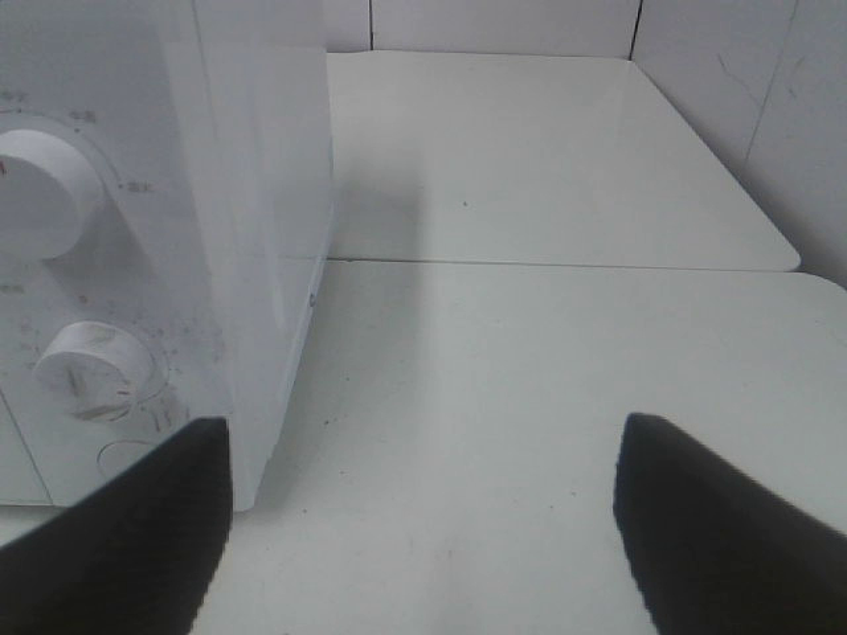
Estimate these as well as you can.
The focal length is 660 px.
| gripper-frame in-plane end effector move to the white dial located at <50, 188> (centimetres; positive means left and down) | (+10.9, -3.0) |
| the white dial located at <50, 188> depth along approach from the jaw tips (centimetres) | 9.7 |
